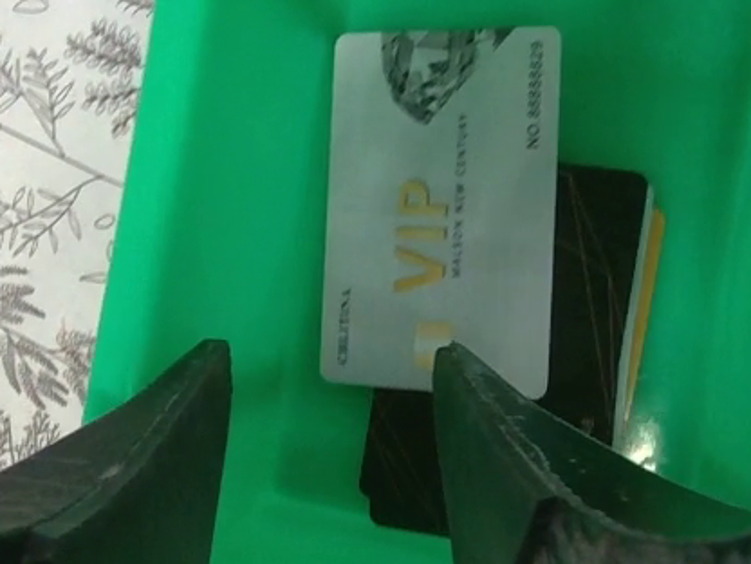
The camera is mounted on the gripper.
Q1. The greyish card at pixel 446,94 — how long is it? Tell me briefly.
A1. Best guess, 7.5 cm.

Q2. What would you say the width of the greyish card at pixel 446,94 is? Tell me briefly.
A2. roughly 5.3 cm

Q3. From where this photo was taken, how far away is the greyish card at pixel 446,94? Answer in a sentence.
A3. The camera is 18.4 cm from the greyish card at pixel 446,94.

